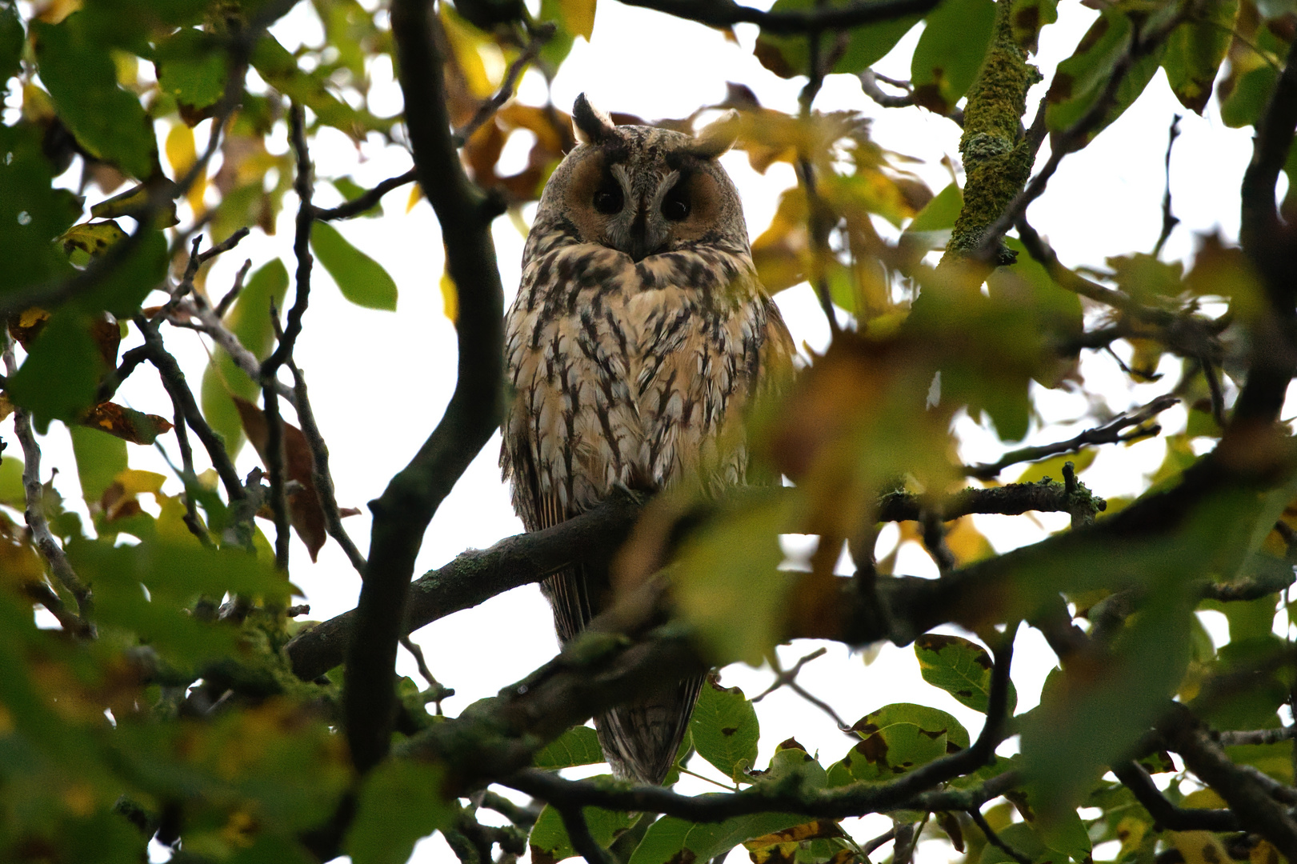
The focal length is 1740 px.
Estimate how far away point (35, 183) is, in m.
0.772
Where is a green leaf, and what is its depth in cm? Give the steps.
Pixel: (1108, 699)
Opposite edges: (1033, 801), (1225, 523)
Size in the image = √((1225 − 1033)² + (801 − 523)²) = 338 px
Physical size ≈ 12.5 cm
Distance = focal length × physical size ÷ size in the image = 1740 × 12.5 ÷ 338 = 64.3 cm
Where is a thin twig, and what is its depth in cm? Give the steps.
Pixel: (1074, 133)
Opposite edges: (975, 257), (1180, 14)
Size in the image = √((1180 − 975)² + (257 − 14)²) = 318 px
Physical size ≈ 15.4 cm
Distance = focal length × physical size ÷ size in the image = 1740 × 15.4 ÷ 318 = 84.3 cm
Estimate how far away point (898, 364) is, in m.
0.676
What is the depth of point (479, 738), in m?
0.842
